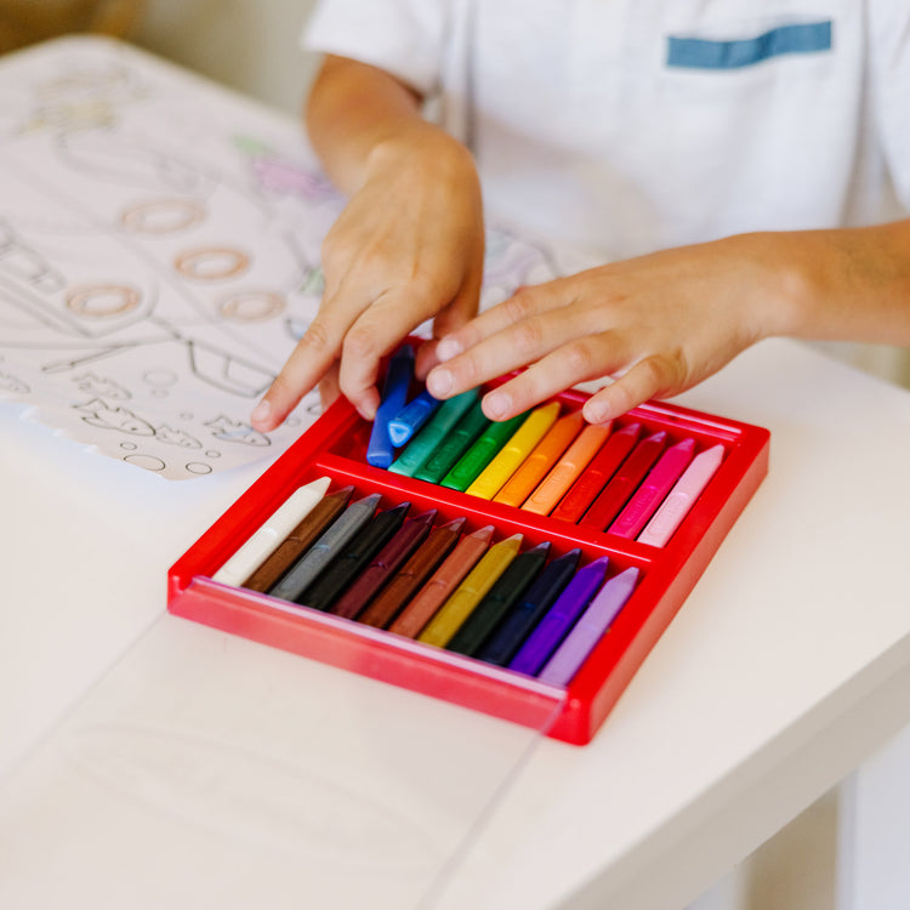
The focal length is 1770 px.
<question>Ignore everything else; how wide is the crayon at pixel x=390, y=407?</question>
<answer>Around 0.009 metres, I'd say.</answer>
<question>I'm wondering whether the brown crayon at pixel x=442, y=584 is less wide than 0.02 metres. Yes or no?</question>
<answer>yes</answer>
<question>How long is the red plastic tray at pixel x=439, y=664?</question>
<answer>Roughly 0.208 metres.</answer>
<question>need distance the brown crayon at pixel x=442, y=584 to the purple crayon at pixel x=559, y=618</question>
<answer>About 0.048 metres.</answer>
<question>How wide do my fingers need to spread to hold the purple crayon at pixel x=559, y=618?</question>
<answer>I'd say 0.010 metres.</answer>
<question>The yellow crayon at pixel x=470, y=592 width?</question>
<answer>0.010 metres</answer>
